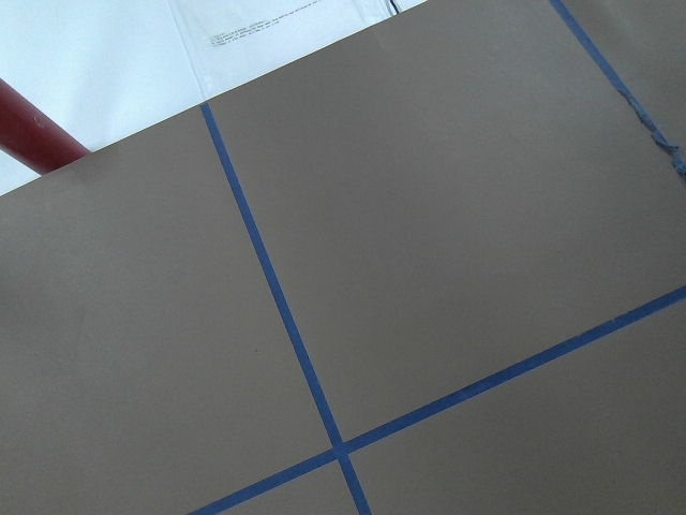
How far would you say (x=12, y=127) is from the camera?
548mm

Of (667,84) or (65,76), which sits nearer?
(667,84)

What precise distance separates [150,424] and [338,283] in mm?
222

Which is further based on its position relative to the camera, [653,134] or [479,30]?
[479,30]

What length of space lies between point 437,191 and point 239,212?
206 mm

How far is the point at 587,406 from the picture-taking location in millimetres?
428

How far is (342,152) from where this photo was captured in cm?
53.0

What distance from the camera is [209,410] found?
46.9cm

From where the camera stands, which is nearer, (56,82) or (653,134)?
(653,134)

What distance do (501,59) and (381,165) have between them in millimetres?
177

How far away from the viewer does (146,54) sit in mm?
734

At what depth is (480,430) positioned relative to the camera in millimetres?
434

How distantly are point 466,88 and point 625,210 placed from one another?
201 millimetres

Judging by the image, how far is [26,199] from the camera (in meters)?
0.56

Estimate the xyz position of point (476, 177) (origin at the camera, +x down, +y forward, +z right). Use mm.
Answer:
(-83, 502, 134)

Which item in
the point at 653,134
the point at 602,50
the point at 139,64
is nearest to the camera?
the point at 653,134

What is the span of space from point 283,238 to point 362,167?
0.11 metres

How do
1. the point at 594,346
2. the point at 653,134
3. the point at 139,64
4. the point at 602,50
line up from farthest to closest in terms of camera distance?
1. the point at 139,64
2. the point at 602,50
3. the point at 653,134
4. the point at 594,346

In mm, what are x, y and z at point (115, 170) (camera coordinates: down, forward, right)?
(-102, 560, -257)

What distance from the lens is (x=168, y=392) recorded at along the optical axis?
47.9 centimetres

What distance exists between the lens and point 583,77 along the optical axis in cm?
51.7

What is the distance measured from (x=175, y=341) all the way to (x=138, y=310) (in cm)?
5.3

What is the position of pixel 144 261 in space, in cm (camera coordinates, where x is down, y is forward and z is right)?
(0.1, 52.3, -20.9)
